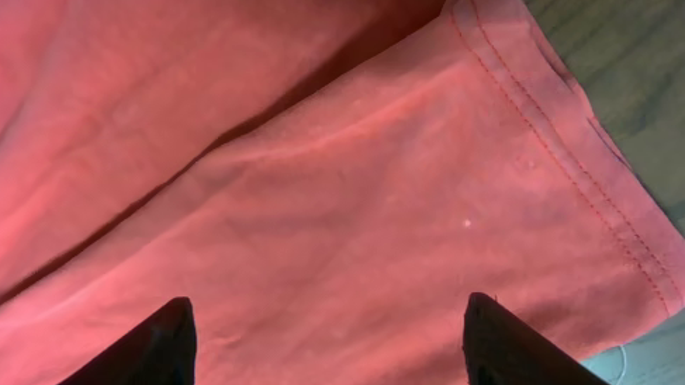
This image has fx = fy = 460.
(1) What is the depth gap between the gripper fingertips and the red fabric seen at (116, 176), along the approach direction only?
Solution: about 4.2 in
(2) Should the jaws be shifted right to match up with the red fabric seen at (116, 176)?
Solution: no
